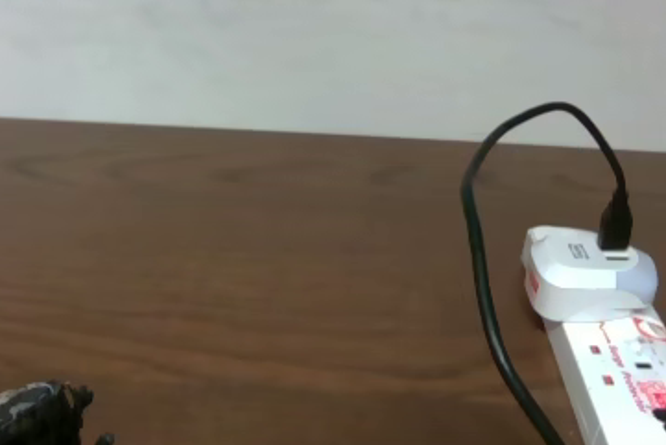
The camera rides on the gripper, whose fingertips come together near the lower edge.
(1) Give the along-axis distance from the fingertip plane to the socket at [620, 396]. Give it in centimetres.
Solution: Approximately 16.1 centimetres.
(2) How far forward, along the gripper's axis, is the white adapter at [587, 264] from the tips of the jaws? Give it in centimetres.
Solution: Approximately 22.3 centimetres.
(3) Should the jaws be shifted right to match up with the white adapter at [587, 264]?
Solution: Yes.
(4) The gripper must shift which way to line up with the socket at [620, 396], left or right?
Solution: Right.
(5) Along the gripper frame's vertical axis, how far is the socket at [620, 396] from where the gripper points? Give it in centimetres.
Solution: 13.2 centimetres down.
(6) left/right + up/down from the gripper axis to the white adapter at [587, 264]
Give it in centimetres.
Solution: 12.3 centimetres to the right; 9.3 centimetres down.
